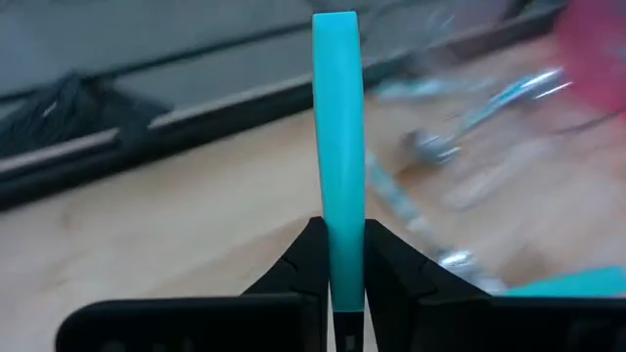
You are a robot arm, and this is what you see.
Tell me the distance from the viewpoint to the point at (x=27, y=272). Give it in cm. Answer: It's 18.8 cm away.
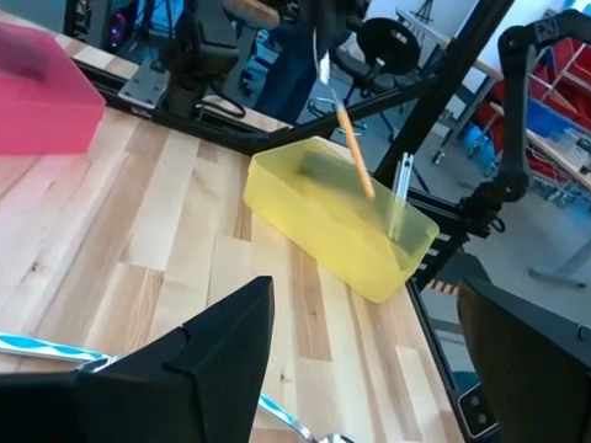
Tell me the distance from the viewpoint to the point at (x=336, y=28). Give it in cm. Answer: It's 40.9 cm away.
